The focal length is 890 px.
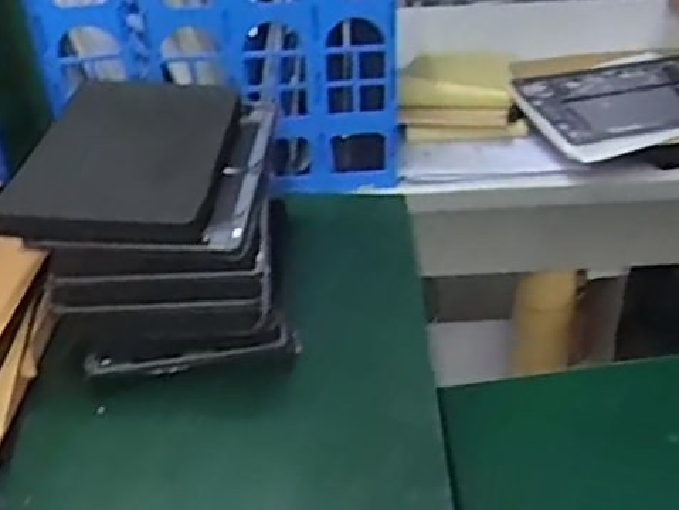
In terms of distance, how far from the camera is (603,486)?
38.46 inches

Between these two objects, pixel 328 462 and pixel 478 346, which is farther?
pixel 478 346

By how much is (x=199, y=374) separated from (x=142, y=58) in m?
0.366

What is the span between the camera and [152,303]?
707 mm

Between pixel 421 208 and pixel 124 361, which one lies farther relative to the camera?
pixel 421 208

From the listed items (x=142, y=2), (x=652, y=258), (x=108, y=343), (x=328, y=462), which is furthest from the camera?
(x=652, y=258)

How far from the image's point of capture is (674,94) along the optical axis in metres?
1.066

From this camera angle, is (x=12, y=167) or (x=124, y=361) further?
(x=12, y=167)

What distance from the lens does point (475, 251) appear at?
3.715 ft

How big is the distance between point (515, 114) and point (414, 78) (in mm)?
131

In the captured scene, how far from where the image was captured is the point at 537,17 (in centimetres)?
147.0

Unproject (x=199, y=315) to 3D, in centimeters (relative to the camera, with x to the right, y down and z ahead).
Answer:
(-11.3, 4.8, 72.0)

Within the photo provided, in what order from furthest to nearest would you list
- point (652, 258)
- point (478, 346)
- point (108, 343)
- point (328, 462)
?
point (478, 346)
point (652, 258)
point (108, 343)
point (328, 462)

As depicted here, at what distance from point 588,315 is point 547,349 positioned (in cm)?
9.6

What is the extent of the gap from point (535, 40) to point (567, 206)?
0.595 m

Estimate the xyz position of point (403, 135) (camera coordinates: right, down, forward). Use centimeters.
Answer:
(7.5, -14.0, 105.0)

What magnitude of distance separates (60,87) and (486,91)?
0.483 metres

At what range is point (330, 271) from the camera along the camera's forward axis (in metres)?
0.818

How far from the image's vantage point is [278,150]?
97.4 cm

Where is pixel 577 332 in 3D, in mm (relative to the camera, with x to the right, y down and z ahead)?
(372, 120, 1381)

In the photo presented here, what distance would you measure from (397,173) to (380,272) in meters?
0.207

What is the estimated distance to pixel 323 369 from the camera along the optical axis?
73.6 cm

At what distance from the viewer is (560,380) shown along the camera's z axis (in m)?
1.051
